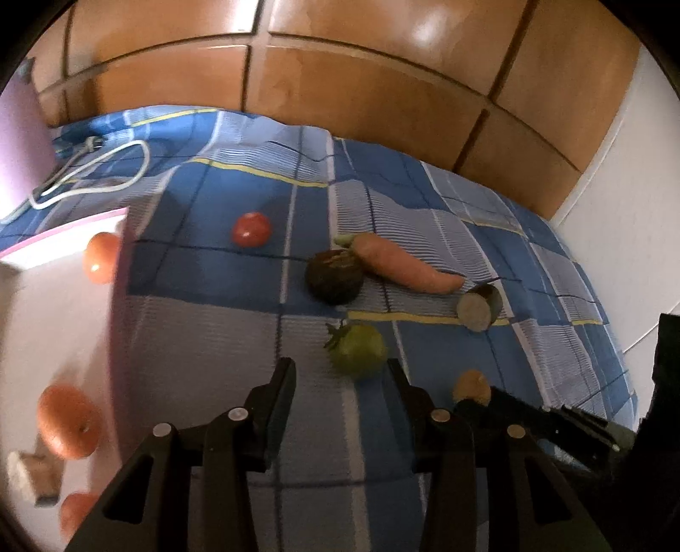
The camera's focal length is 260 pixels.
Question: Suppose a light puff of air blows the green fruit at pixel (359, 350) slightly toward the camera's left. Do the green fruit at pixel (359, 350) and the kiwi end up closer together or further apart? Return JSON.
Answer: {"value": "further apart"}

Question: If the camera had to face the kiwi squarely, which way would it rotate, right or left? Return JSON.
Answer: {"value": "right"}

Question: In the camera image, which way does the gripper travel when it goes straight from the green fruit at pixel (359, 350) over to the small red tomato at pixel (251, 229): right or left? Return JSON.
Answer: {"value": "left"}

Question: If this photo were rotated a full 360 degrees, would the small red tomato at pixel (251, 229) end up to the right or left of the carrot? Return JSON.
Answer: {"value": "left"}

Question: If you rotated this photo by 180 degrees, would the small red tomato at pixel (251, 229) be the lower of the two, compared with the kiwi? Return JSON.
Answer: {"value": "yes"}

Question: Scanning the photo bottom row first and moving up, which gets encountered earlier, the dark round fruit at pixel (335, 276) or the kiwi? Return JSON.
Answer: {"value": "the kiwi"}

